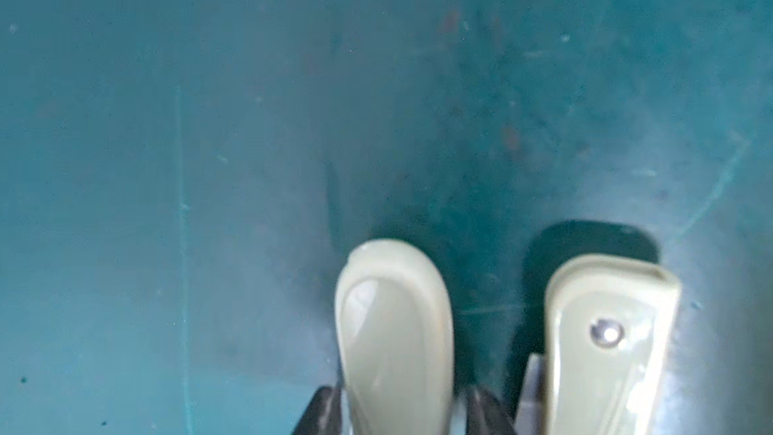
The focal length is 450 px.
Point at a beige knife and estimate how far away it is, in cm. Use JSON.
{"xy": [399, 346], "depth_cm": 8.3}
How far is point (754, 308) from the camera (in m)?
0.081
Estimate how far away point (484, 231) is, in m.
0.086
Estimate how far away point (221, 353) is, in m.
0.102
